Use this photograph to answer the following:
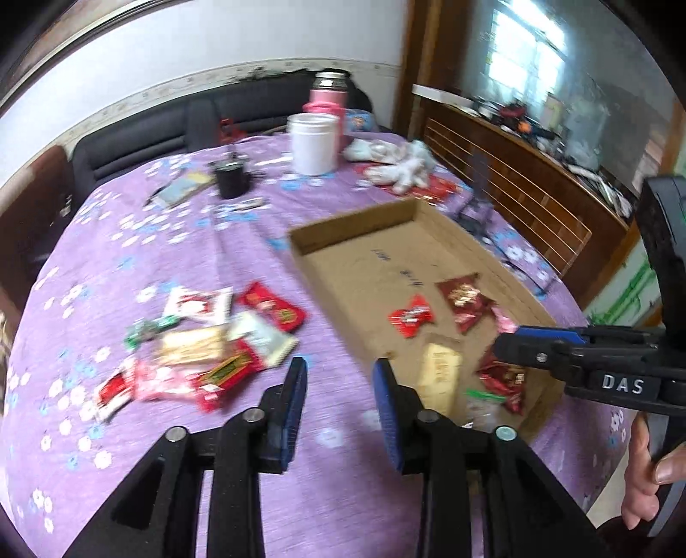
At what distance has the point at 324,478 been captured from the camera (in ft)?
0.534

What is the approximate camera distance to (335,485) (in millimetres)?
160

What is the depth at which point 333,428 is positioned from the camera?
19.0cm

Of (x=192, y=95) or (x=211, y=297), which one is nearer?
(x=211, y=297)

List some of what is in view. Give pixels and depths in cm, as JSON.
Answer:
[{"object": "small black cup", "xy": [231, 180], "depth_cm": 36.5}, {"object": "white jar", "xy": [313, 144], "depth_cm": 39.2}, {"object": "shallow cardboard tray", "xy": [308, 249], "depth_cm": 30.4}, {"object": "pink flask", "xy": [328, 99], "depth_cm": 41.9}]

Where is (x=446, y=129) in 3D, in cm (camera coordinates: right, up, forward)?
(51.4, 79.5, 100.2)

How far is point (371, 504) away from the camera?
0.149 metres

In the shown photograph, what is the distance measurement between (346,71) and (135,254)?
5.333 ft

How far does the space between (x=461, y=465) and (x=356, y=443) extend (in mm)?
148

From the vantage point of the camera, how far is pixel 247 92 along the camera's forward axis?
1.044 m

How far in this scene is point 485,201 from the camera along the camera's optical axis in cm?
33.1

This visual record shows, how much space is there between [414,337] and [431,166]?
1.275 feet

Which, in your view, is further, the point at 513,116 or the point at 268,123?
the point at 268,123

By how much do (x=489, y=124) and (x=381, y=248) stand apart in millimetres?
916

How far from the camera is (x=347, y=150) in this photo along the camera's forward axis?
0.485m

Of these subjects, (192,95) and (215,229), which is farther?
(192,95)

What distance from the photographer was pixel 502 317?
237 mm

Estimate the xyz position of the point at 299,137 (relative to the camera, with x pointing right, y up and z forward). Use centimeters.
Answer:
(-6.6, 26.7, 38.4)
